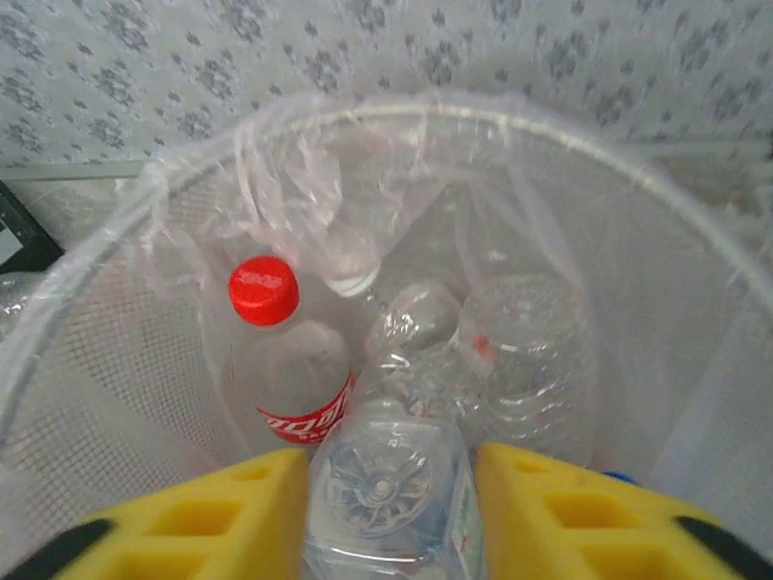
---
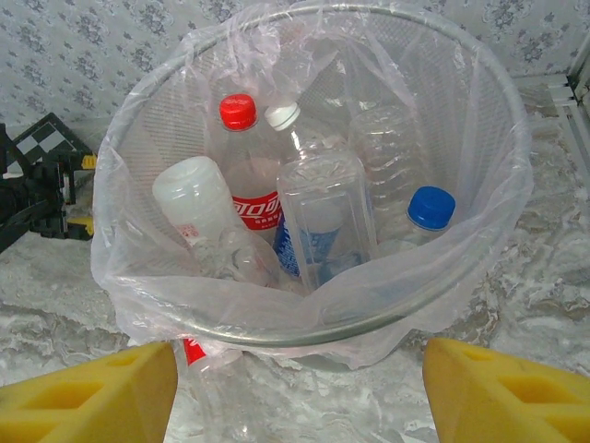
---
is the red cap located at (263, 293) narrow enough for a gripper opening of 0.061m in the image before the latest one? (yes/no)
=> Yes.
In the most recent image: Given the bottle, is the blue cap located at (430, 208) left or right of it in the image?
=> Right.
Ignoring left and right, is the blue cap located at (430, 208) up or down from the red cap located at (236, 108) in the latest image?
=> Down.
